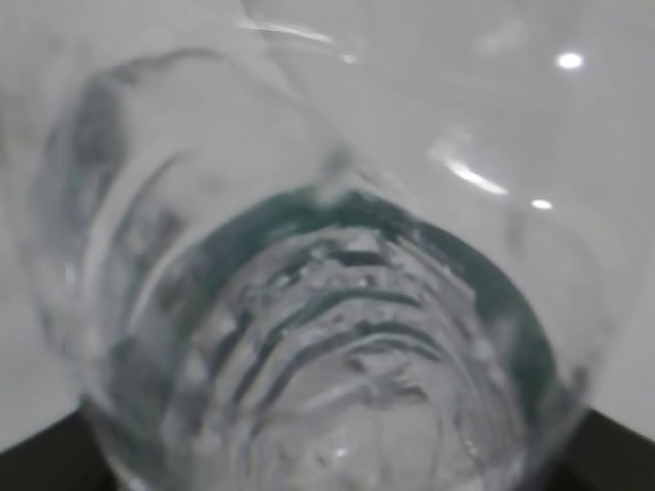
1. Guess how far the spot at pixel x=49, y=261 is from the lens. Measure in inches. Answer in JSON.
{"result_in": 10.0}
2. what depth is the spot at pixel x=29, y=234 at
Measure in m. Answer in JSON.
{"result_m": 0.254}
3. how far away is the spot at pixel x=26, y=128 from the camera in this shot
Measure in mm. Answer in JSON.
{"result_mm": 265}
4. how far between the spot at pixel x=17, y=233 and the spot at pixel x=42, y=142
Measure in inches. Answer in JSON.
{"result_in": 2.0}
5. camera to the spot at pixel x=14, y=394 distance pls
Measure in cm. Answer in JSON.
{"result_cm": 21.7}
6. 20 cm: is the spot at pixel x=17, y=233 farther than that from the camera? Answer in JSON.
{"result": true}
